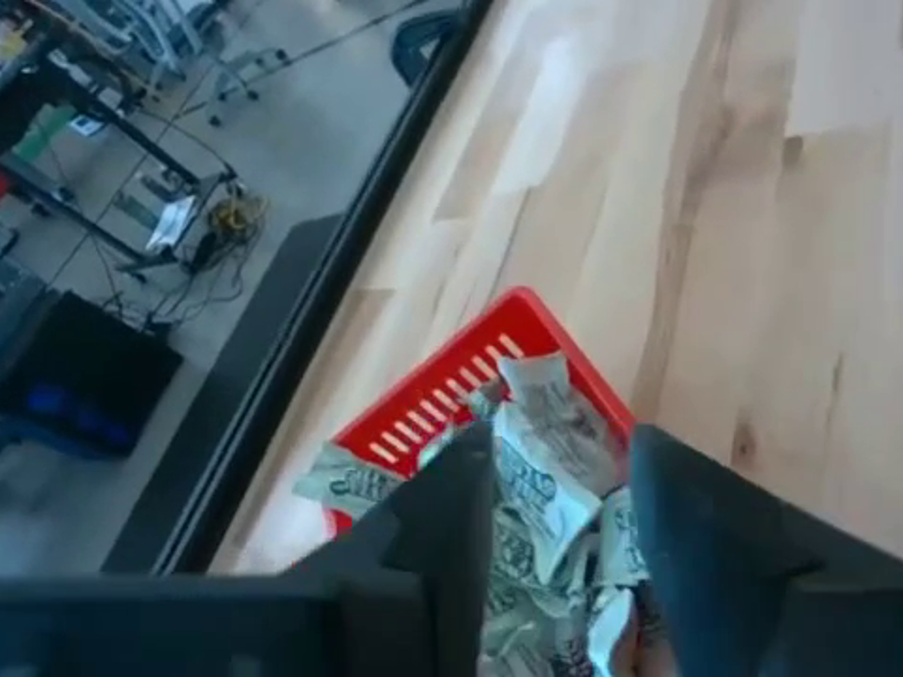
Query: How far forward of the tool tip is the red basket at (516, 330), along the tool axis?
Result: about 13.3 centimeters
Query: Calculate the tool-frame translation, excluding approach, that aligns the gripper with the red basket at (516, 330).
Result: left: 0.7 centimeters, down: 2.2 centimeters
